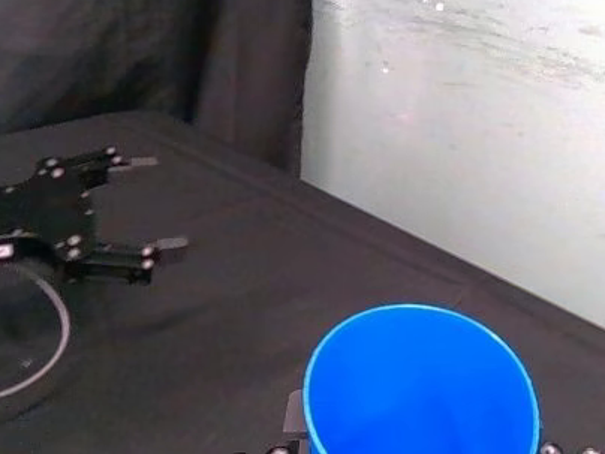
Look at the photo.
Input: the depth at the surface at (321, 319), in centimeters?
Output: 49.2 centimeters or so.
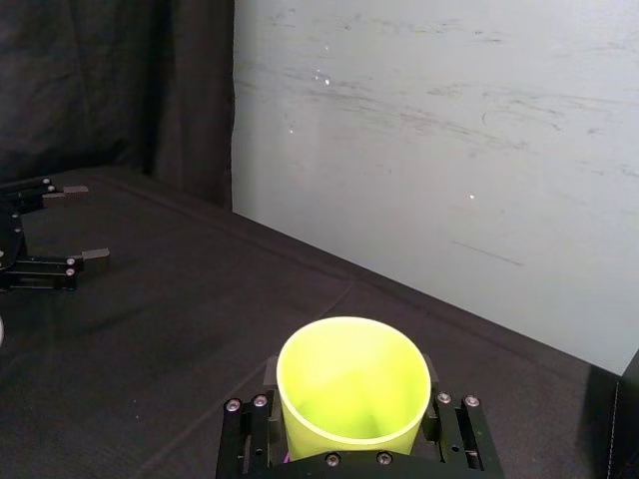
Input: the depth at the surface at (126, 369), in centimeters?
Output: 33.1 centimeters or so.
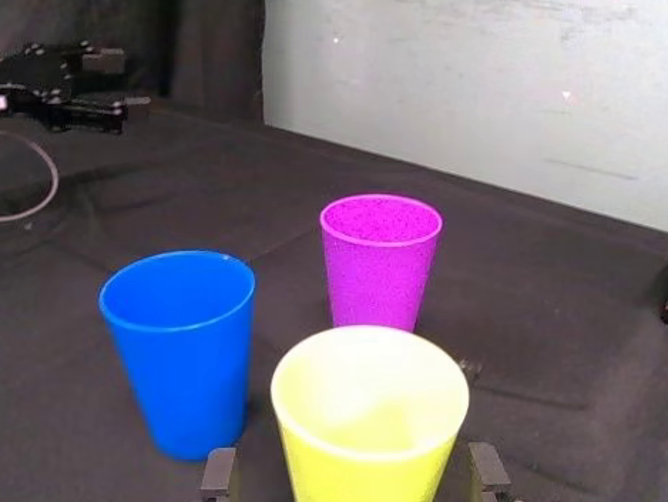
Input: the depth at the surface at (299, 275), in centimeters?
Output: 40.4 centimeters or so.
